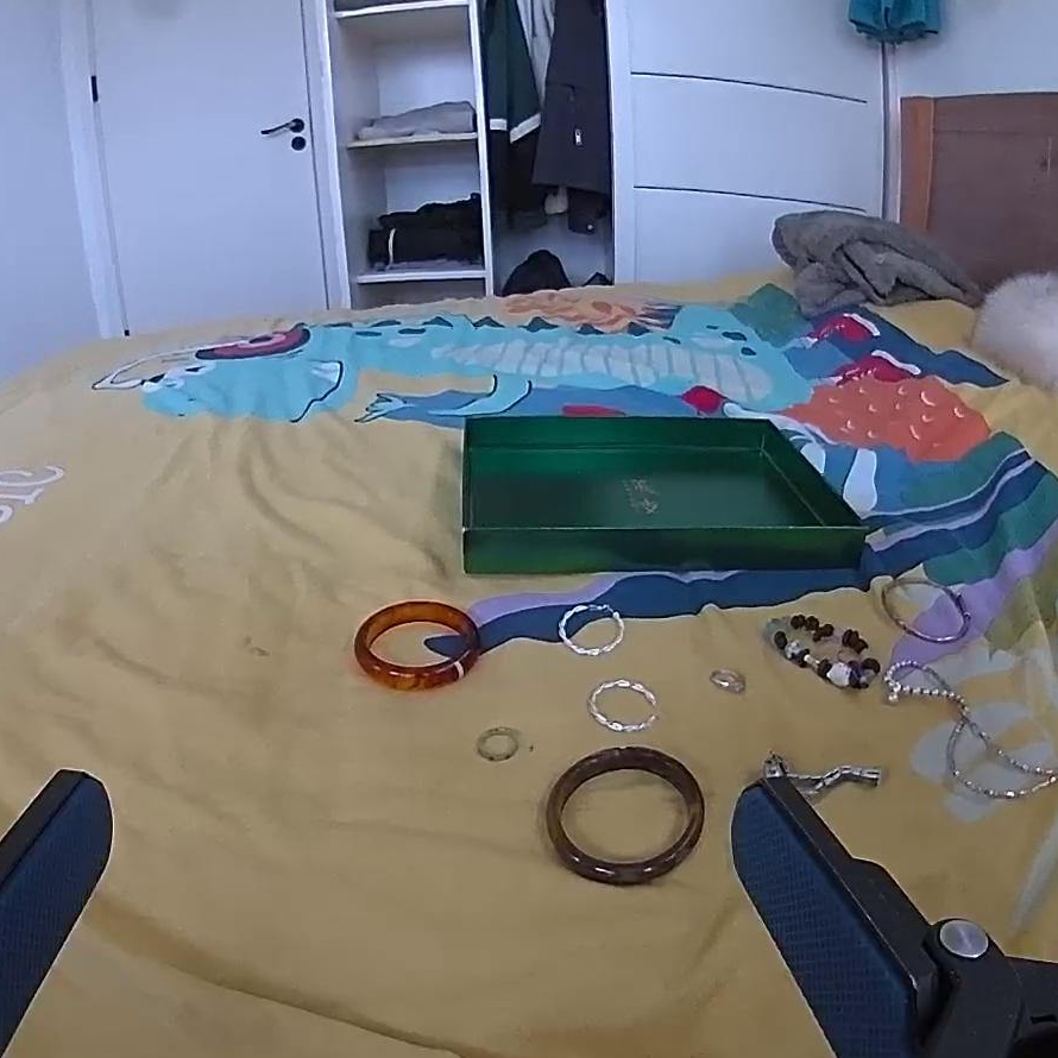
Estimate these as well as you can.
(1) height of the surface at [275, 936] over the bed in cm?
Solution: 0.0 cm.
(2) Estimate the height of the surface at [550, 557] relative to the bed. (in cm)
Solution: 1.5 cm.
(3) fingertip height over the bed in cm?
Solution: 17.9 cm.
